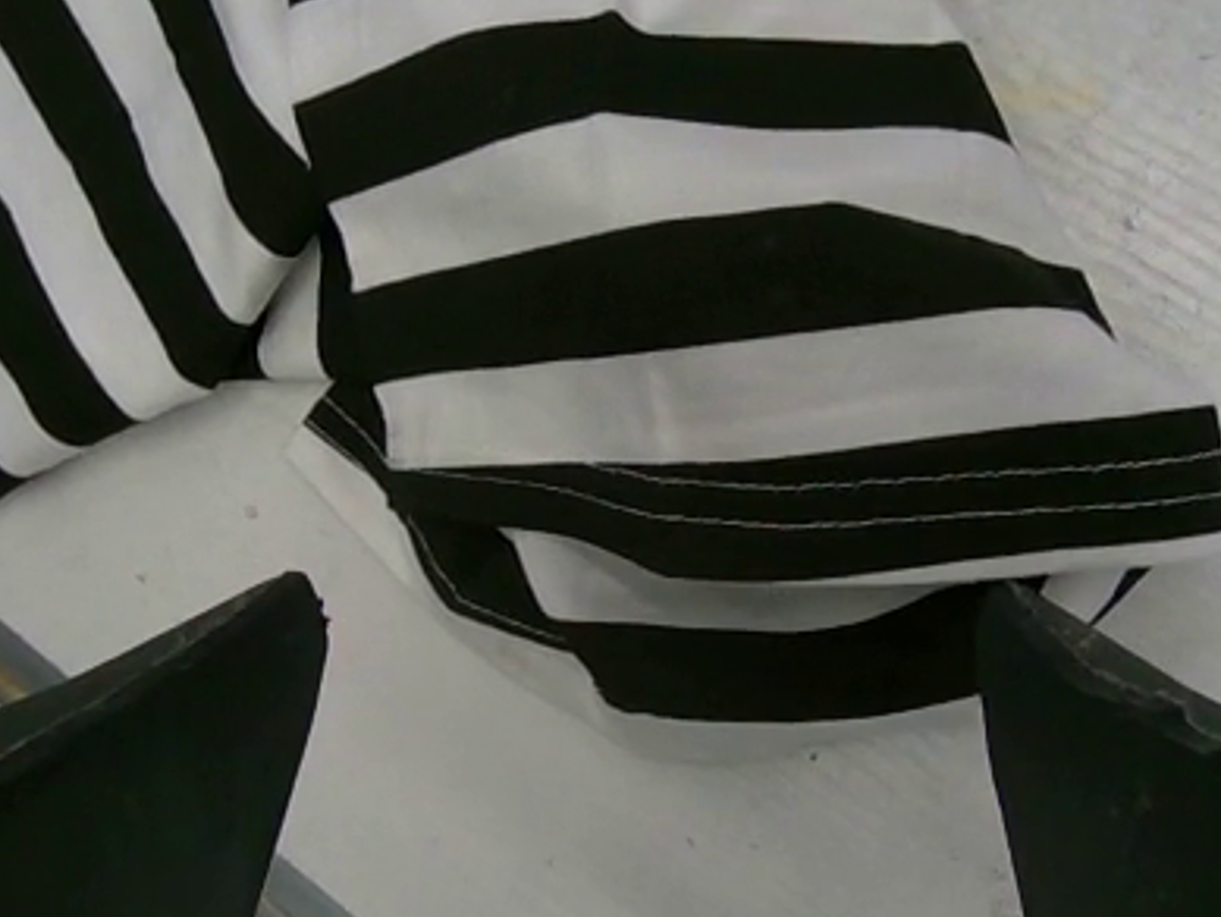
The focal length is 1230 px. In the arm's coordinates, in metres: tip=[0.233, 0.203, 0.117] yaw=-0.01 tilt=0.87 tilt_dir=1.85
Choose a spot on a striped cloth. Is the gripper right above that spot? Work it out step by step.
Striped cloth: pixel (456, 64)
Going straight down, the gripper lands at: (752, 566)
Error right in the picture ≈ -0.056 m
Error up in the picture ≈ 0.082 m
Picture right, in the arm's axes = (cos(yaw), sin(yaw)) = (cos(-0.01), sin(-0.01)) = (1.000, -0.010)
Picture up, in the arm's axes = (-sin(yaw), cos(yaw)) = (0.010, 1.000)
Move = error right × picture right + error up × picture up = -0.056 × (1.000, -0.010) + 0.082 × (0.010, 1.000) = (-0.055, 0.083) m
Goal = tip + move = (0.233, 0.203) + (-0.055, 0.083) = (0.178, 0.286) m
Length of the move = √((-0.055)² + 0.083²) = 0.100 m
Lined up (within 0.02 m)? 0.100 ≥ 0.02, so no
